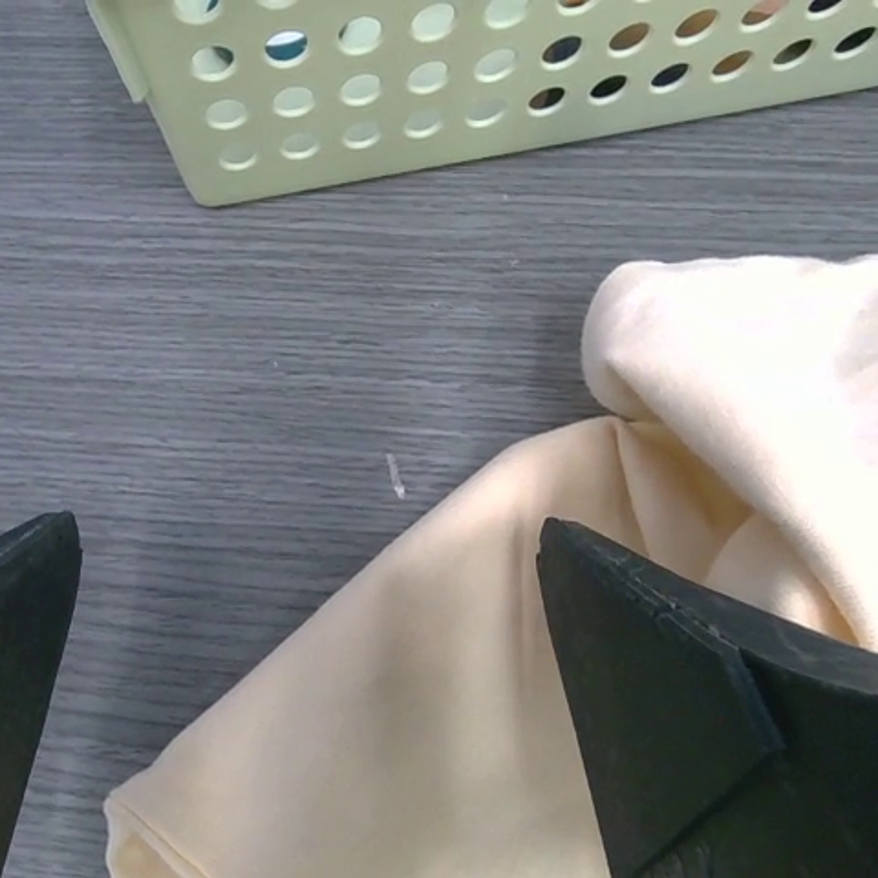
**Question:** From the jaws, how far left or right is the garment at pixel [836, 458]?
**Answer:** 77 mm to the right

